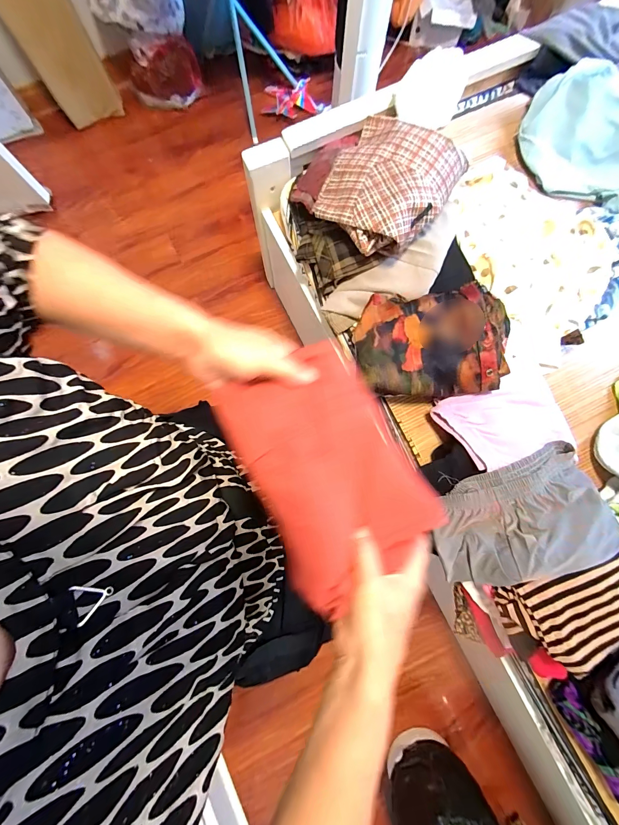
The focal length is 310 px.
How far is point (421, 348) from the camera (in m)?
0.57
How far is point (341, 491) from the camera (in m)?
0.28
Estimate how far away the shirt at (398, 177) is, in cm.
61.6
